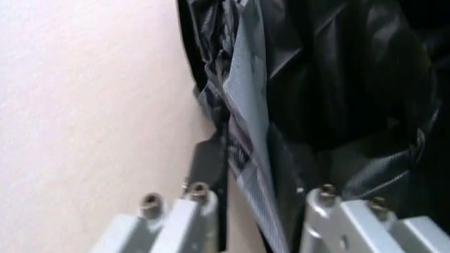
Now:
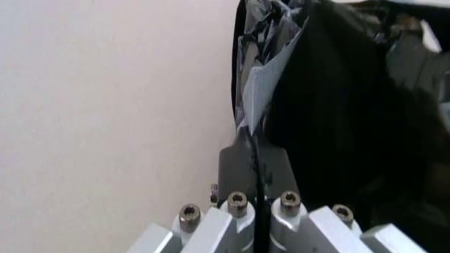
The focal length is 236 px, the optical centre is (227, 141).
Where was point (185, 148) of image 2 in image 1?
[121, 171]
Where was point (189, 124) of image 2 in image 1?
[122, 136]
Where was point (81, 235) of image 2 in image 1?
out of view
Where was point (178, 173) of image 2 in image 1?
[116, 209]
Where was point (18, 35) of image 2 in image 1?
out of view
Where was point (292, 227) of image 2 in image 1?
on the gripper
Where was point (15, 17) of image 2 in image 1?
out of view
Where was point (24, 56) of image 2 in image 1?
out of view
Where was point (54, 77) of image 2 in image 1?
out of view
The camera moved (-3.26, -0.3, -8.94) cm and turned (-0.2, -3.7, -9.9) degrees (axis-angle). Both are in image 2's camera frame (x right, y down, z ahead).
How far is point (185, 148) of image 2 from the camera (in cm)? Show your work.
Match in image 1: (121, 171)
Lens distortion: small, but non-square pixels can throw off triangulation
Estimated depth ≈ 32.2 cm
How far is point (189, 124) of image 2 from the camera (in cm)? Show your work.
Match in image 1: (122, 136)
Lens distortion: small
With the camera's turn undone = (122, 136) rotated by (0.2, 3.7, 9.9) degrees = (142, 119)
Parallax in x = 142 - 189 = -47 px
Pixels from centre = 142 - 227 = -85 px
Depth = (focal length · move right - pixels from centre · move ahead) / parallax = (236 · (-3.26) - (-85) · (-8.94)) / (-47) = (-769.36 - 759.9) / (-47) = -1529.26 / (-47) = 32.5 cm
